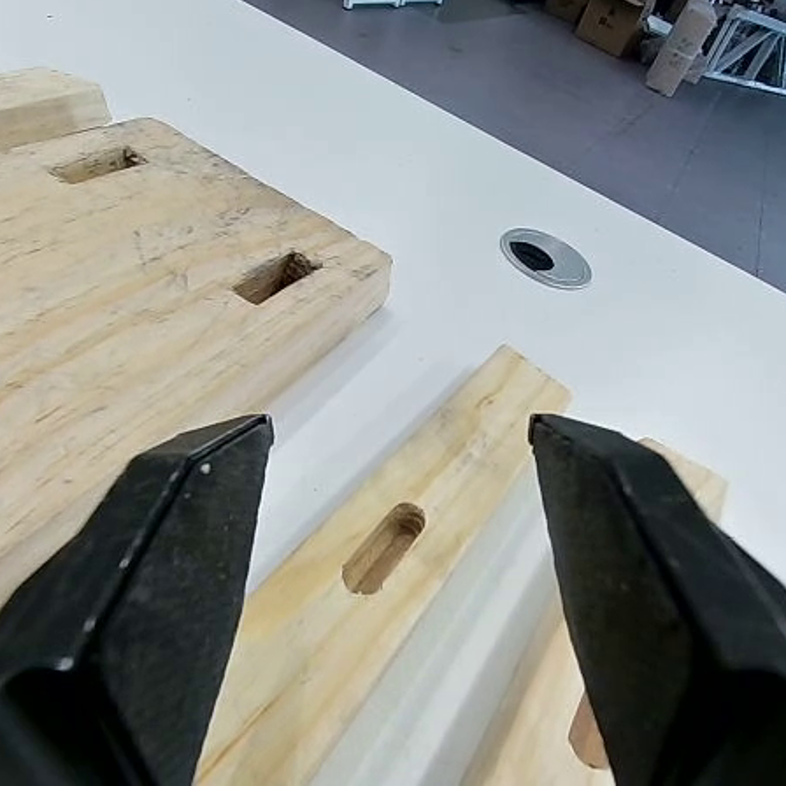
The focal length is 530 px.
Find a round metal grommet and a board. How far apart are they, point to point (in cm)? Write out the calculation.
Round metal grommet: at (539, 255), depth ≈ 31.9 cm
Board: at (328, 620), depth ≈ 12.7 cm
Difference in the image plane ≈ 17.0 cm
Depth difference = 31.9 - 12.7 = 19.2 cm
Distance = sqrt(difference in the image plane^2 + depth difference^2) = sqrt(17.0^2 + 19.2^2) = 25.6 cm
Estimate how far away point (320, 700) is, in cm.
11.6
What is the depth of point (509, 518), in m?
0.188
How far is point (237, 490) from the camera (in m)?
0.087
